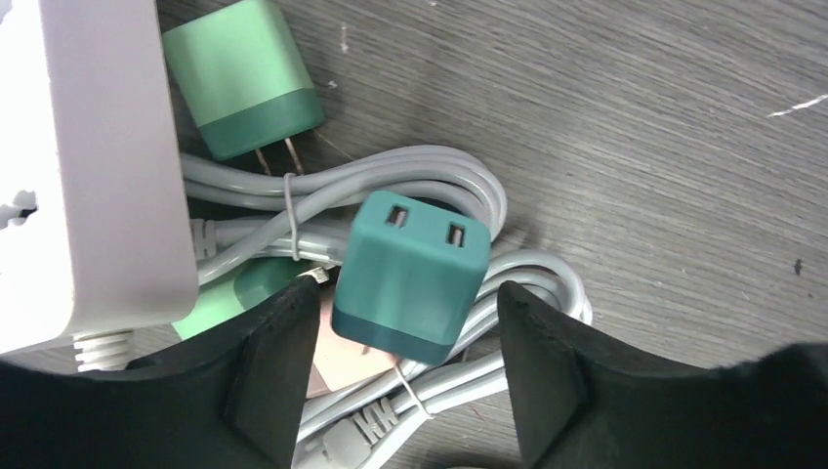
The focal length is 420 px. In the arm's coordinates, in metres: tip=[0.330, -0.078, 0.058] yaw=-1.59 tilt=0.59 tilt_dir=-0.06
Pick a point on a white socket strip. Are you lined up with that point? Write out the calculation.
White socket strip: pixel (97, 166)
Spot straight below the gripper: (406, 287)
Error right in the picture: about -0.072 m
Error up in the picture: about 0.048 m
Picture right, in the arm's axes = (cos(yaw), sin(yaw)) = (cos(-1.59), sin(-1.59)) = (-0.019, -1.000)
Picture up, in the arm's axes = (-sin(yaw), cos(yaw)) = (1.000, -0.019)
Move = error right * picture right + error up * picture up = -0.072 * (-0.019, -1.000) + 0.048 * (1.000, -0.019) = (0.049, 0.071) m
New position = tip + move = (0.330, -0.078) + (0.049, 0.071) = (0.379, -0.007) m
Length of the move = sqrt(0.049^2 + 0.071^2) = 0.086 m
Lined up (within 0.02 m)? 0.086 >= 0.02, so no
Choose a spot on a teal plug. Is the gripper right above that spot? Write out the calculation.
Teal plug: pixel (410, 275)
Spot straight below the gripper: (406, 287)
Error right in the picture: about 0.001 m
Error up in the picture: about 0.014 m
Picture right, in the arm's axes = (cos(yaw), sin(yaw)) = (cos(-1.59), sin(-1.59)) = (-0.019, -1.000)
Picture up, in the arm's axes = (-sin(yaw), cos(yaw)) = (1.000, -0.019)
Move = error right * picture right + error up * picture up = 0.001 * (-0.019, -1.000) + 0.014 * (1.000, -0.019) = (0.014, -0.001) m
New position = tip + move = (0.330, -0.078) + (0.014, -0.001) = (0.344, -0.079) m
Length of the move = sqrt(0.014^2 + (-0.001)^2) = 0.014 m
Lined up (within 0.02 m)? 0.014 < 0.02, so yes
